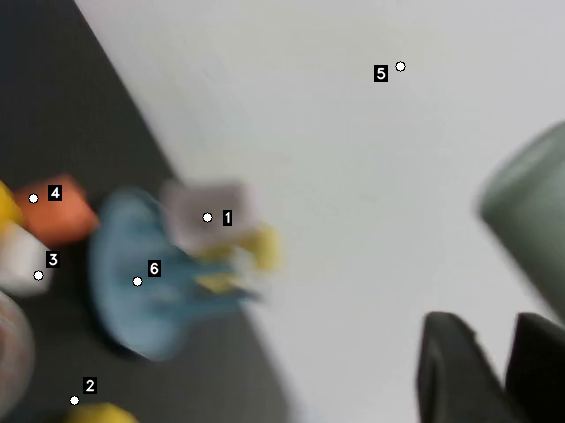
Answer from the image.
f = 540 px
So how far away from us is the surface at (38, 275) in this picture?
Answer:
Roughly 39.8 cm.
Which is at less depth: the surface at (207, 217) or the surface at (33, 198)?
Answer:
The surface at (33, 198).
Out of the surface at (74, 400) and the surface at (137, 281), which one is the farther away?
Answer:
The surface at (137, 281).
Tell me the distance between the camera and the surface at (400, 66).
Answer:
Roughly 60.7 cm.
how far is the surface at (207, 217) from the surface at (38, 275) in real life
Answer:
Roughly 18.0 cm.
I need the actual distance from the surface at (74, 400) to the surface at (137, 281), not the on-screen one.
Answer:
Roughly 13.5 cm.
